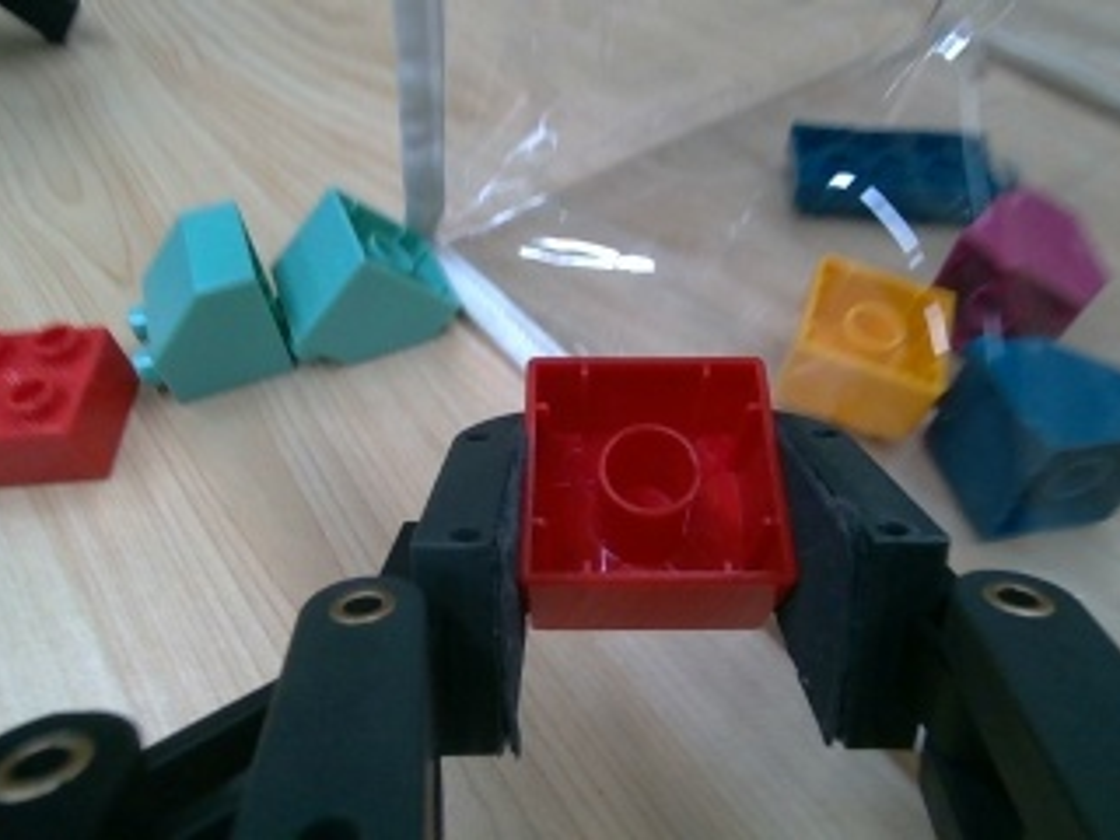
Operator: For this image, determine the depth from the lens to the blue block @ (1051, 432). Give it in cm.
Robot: It's roughly 14.6 cm from the lens.
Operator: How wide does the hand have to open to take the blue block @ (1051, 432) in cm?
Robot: Around 4.4 cm across.
